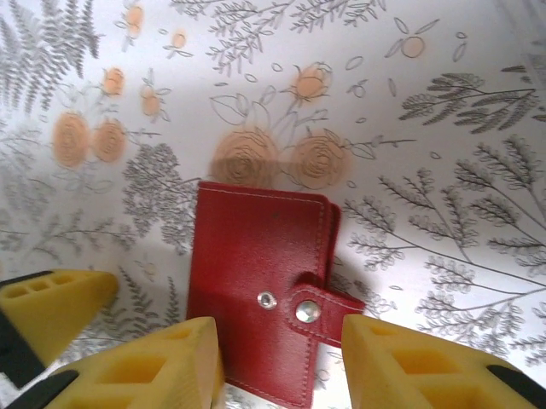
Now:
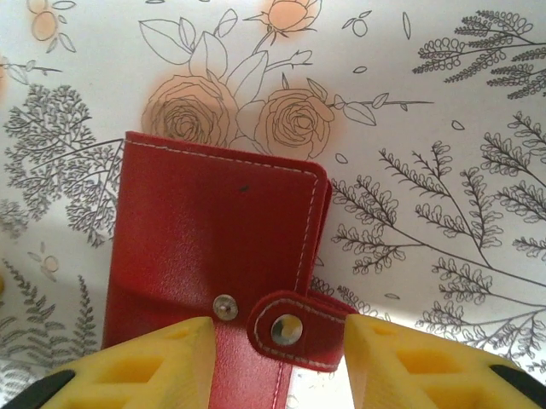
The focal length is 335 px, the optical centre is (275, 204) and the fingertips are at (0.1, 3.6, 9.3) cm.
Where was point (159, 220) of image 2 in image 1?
[220, 240]
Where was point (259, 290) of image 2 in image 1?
[289, 287]
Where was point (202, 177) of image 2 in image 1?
[247, 209]
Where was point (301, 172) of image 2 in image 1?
[312, 201]
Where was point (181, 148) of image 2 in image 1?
[232, 190]
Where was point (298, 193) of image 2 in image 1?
[310, 217]
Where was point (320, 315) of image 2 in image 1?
[331, 301]
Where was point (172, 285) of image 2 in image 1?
[231, 285]
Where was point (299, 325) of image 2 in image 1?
[316, 309]
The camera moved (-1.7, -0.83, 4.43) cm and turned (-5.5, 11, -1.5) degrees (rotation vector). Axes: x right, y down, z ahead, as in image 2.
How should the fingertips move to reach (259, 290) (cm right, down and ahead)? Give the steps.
Same point in image 1: (289, 287)
Lens distortion: small
Without the rotation = (289, 287) rotated by (5.5, -11, 1.5) degrees = (223, 254)
Disparity in x = 223 - 259 = -36 px
Pixels from centre = 223 - 275 = -52 px
Depth = (focal length * move right - pixels from centre * move ahead) / disparity = (335 * (-1.7) - (-52) * 4.43) / (-36) = (-569.5 - (-230.36)) / (-36) = -339.14 / (-36) = 9.4 cm
Right of the camera = (x - centre x) * depth / focal length = (259 - 275) * 9.4 / 335 = -0.4 cm
Down from the camera = (y - centre y) * depth / focal length = (290 - 204) * 9.4 / 335 = 2.4 cm
From the fingertips = (right, down, depth) - fingertips = (-0.4, 2.4, 9.4) - (0.1, 3.6, 9.3) = (-0.5, -1.2, 0.1) cm
Between the fingers? maybe
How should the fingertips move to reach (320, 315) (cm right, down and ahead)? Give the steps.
Same point in image 1: (331, 301)
Lens distortion: small
Without the rotation = (331, 301) rotated by (5.5, -11, 1.5) degrees = (264, 266)
Disparity in x = 264 - 320 = -56 px
Pixels from centre = 264 - 275 = -11 px
Depth = (focal length * move right - pixels from centre * move ahead) / disparity = (335 * (-1.7) - (-11) * 4.43) / (-56) = (-569.5 - (-48.73)) / (-56) = -520.77 / (-56) = 9.3 cm
Right of the camera = (x - centre x) * depth / focal length = (320 - 275) * 9.3 / 335 = 1.2 cm
Down from the camera = (y - centre y) * depth / focal length = (315 - 204) * 9.3 / 335 = 3.1 cm
From the fingertips = (right, down, depth) - fingertips = (1.2, 3.1, 9.3) - (0.1, 3.6, 9.3) = (1.1, -0.5, 0.0) cm
Between the fingers? yes
